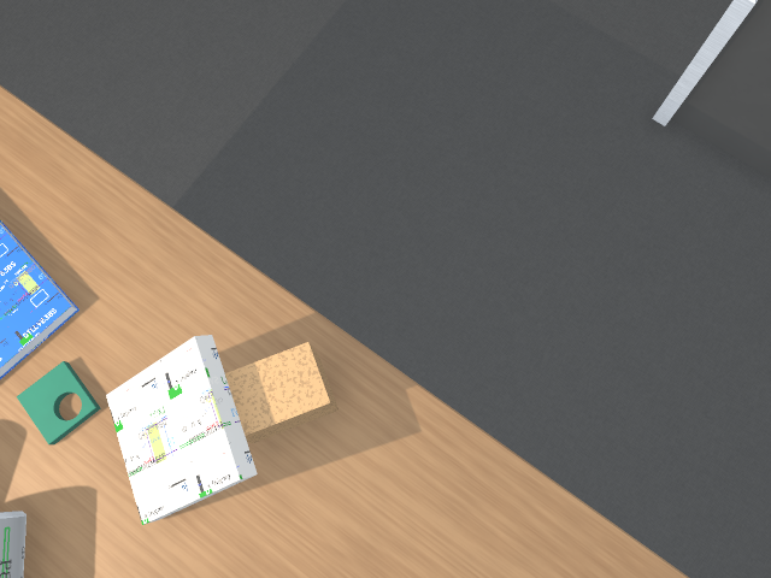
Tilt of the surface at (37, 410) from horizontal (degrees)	0 deg
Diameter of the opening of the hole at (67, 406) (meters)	0.029m
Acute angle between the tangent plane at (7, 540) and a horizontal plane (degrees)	66 deg
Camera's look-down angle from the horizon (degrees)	75 deg
